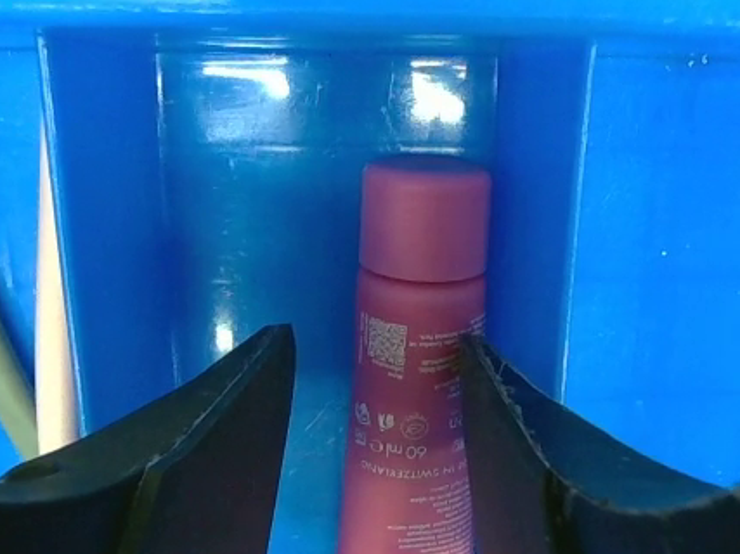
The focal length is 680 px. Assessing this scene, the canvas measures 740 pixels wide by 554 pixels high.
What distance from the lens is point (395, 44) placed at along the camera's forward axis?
5.74 inches

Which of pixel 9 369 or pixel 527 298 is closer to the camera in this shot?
pixel 527 298

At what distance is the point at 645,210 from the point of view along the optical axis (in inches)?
6.67

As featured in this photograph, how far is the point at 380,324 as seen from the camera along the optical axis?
0.14 meters

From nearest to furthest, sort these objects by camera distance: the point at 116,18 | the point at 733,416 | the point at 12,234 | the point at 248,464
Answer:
1. the point at 116,18
2. the point at 248,464
3. the point at 12,234
4. the point at 733,416

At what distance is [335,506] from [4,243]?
4.27 inches

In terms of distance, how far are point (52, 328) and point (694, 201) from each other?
15.3cm

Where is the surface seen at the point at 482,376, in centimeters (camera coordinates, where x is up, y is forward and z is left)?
(-1.7, 11.6, -1.9)

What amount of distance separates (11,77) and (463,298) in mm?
112

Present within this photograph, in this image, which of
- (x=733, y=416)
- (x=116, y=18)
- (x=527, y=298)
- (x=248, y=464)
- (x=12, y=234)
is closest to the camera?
(x=116, y=18)

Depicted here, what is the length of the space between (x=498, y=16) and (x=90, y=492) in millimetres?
69

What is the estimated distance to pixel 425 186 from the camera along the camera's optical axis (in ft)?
0.43

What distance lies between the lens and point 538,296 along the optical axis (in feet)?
0.45

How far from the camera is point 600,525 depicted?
0.157ft

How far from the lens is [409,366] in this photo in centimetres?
14.0

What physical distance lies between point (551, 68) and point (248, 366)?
0.258ft

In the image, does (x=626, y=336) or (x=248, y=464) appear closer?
(x=248, y=464)

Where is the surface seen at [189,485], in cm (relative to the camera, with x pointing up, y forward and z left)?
(-2.5, 8.2, 2.1)

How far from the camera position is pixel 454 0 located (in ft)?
0.26

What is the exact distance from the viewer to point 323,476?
0.613 ft

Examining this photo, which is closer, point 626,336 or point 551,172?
point 551,172

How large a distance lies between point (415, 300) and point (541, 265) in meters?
0.03

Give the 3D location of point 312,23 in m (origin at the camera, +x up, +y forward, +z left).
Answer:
(0.035, 0.095, 0.008)
